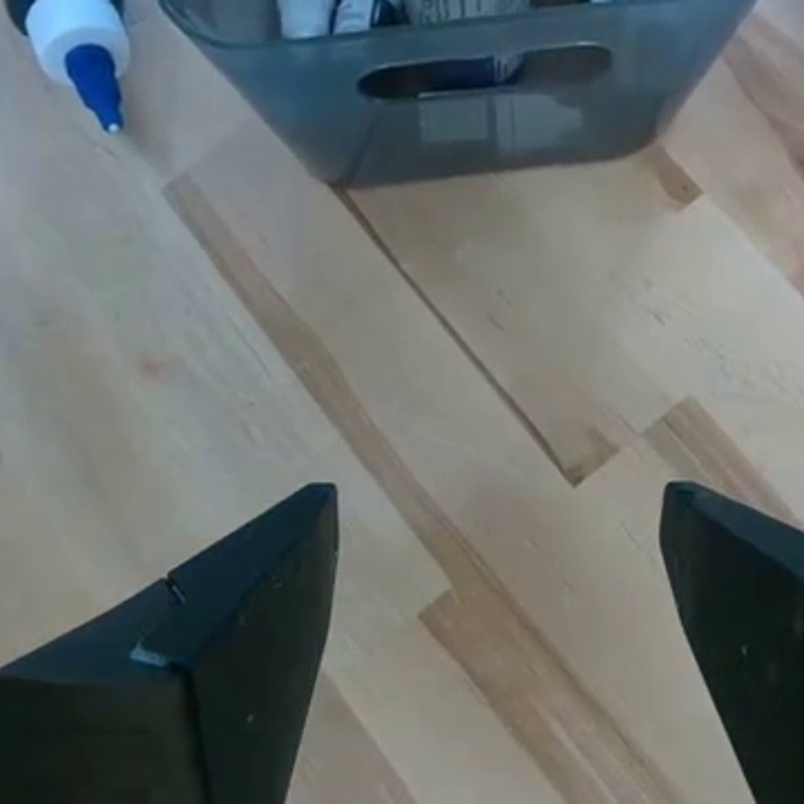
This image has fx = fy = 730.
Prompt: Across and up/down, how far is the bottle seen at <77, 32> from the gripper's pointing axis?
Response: left by 12.2 cm; up by 8.4 cm

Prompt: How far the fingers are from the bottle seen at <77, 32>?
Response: 20.6 cm

